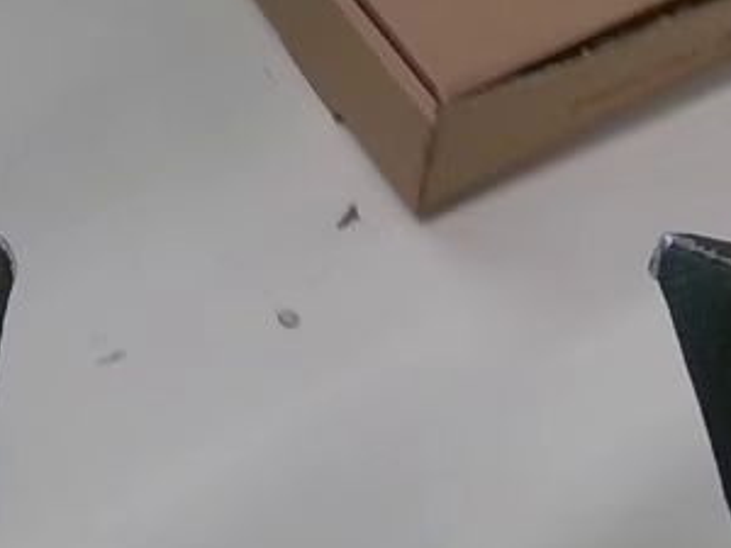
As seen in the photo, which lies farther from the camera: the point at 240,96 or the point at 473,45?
the point at 240,96

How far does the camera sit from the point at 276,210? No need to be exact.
roughly 22 cm

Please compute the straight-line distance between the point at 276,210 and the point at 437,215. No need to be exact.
roughly 4 cm

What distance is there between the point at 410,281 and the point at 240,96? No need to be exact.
roughly 7 cm

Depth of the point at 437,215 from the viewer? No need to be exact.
roughly 22 cm

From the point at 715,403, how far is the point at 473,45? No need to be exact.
roughly 11 cm

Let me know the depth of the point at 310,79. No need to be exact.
roughly 24 cm

